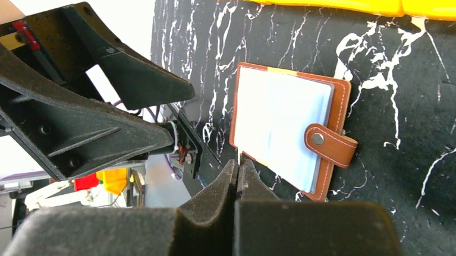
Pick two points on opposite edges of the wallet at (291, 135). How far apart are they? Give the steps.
True size ≈ 10.0 cm
Edge pixels: (284, 179), (303, 72)
Size in pixels = √((303 − 284)² + (179 − 72)²) = 109 px
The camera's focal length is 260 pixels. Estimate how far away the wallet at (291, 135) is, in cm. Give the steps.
Distance from the camera = focal length × true size ÷ size in pixels = 260 × 10.0 ÷ 109 = 23.9 cm
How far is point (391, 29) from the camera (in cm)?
16.7
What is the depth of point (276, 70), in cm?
25.6
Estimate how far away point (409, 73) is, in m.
0.160
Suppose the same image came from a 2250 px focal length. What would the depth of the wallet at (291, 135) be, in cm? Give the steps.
Distance from the camera = focal length × true size ÷ size in pixels = 2250 × 10.0 ÷ 109 = 206.4 cm
